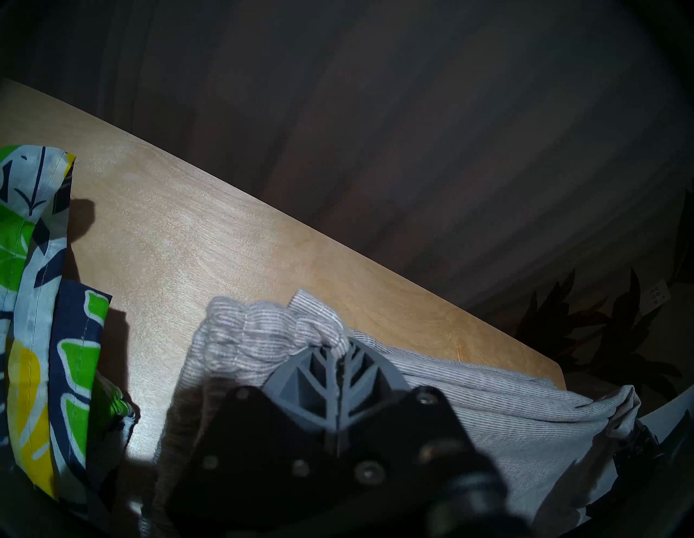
<question>So how far away from us is the surface at <566, 191> in this picture?
(A) 75.9 inches
(B) 38.2 inches
(C) 53.9 inches
(D) 27.1 inches</question>
<answer>(D) 27.1 inches</answer>
<question>Determine whether the surface at <569, 119> is positioned at a distance of less than 50 inches from the camera.
(A) Yes
(B) No</question>
<answer>(A) Yes</answer>
<question>Who is nearer to the camera, the surface at <415, 179> or the surface at <380, 86>?
(A) the surface at <380, 86>
(B) the surface at <415, 179></question>
<answer>(A) the surface at <380, 86></answer>
<question>How far away from the viewer does the surface at <538, 163> sit?
(A) 69.6 inches
(B) 42.1 inches
(C) 25.5 inches</question>
<answer>(C) 25.5 inches</answer>
<question>Determine whether the surface at <196, 288> or the surface at <439, 147> is closer to the camera.
(A) the surface at <196, 288>
(B) the surface at <439, 147></question>
<answer>(A) the surface at <196, 288></answer>
<question>Give me the direct distance from the surface at <415, 179> to the surface at <196, 288>.
(A) 28.2 inches
(B) 16.5 inches</question>
<answer>(A) 28.2 inches</answer>
<question>I'd like to know the distance between the surface at <566, 191> and the surface at <569, 119>.
(A) 9.1 inches
(B) 77.2 inches
(C) 18.5 inches
(D) 37.8 inches</question>
<answer>(A) 9.1 inches</answer>
